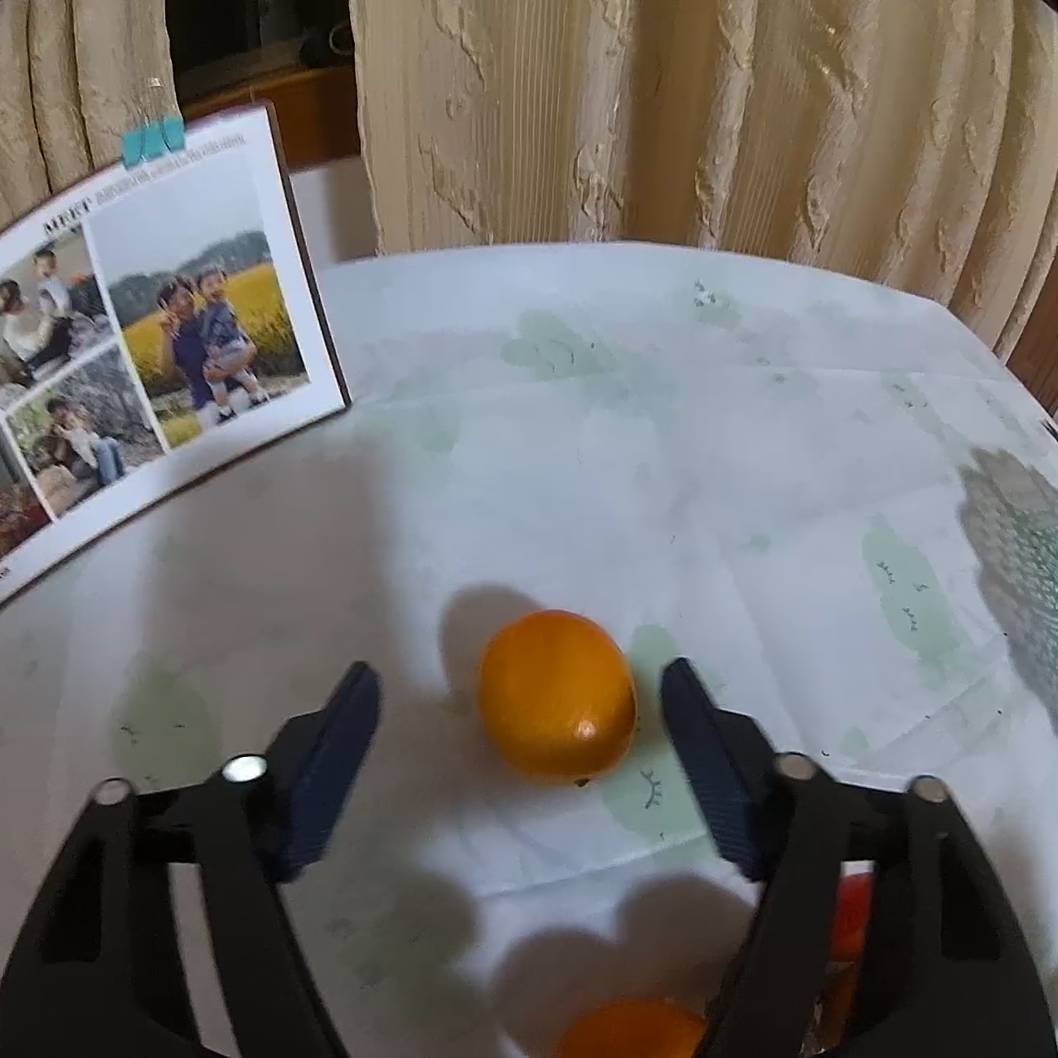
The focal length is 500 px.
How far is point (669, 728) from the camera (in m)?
0.106
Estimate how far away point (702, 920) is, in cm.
9.6
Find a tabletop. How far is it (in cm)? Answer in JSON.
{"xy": [688, 456], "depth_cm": 19.3}
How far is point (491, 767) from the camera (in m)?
0.124
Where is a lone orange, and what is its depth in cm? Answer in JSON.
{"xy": [556, 694], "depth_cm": 10.6}
